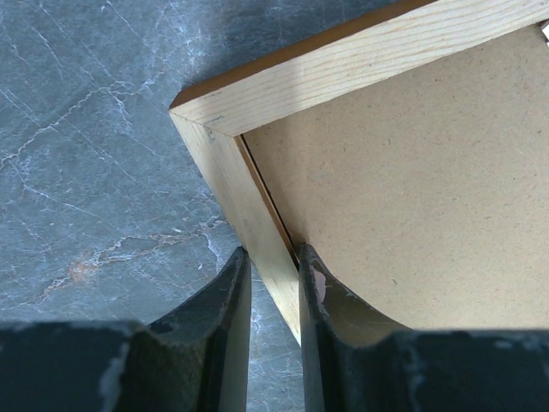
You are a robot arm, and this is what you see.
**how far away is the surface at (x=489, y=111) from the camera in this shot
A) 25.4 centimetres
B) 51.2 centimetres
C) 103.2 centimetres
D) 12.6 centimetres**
D

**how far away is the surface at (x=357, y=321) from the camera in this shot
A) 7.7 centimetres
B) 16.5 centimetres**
A

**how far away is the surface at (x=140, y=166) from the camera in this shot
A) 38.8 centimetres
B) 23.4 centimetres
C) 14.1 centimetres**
C

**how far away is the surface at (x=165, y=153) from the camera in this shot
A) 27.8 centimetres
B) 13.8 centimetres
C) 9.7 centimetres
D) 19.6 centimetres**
B

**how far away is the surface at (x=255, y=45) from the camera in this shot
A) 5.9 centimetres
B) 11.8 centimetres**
B

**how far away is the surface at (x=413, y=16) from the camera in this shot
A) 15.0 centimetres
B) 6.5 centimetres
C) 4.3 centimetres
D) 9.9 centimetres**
D

